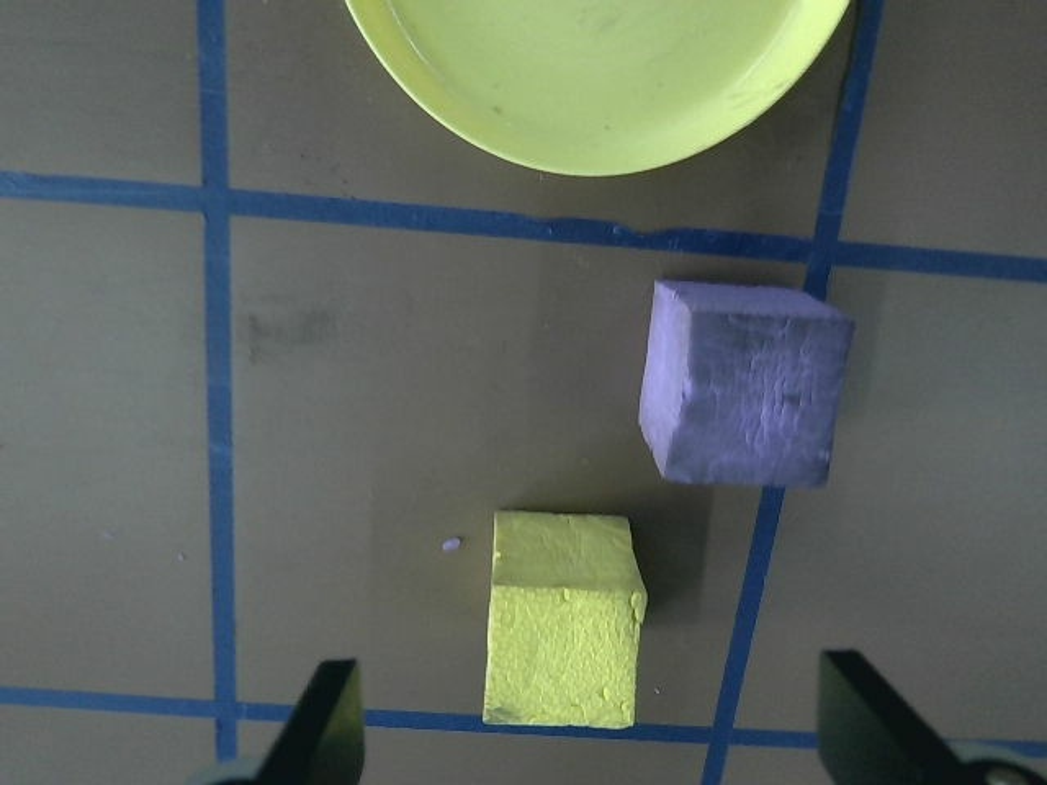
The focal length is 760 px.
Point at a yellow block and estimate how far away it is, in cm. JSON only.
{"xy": [568, 596], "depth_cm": 27.8}
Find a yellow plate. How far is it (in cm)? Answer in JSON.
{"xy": [558, 85], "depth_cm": 27.9}
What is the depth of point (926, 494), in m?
0.337
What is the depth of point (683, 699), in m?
0.367
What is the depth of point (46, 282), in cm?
29.9
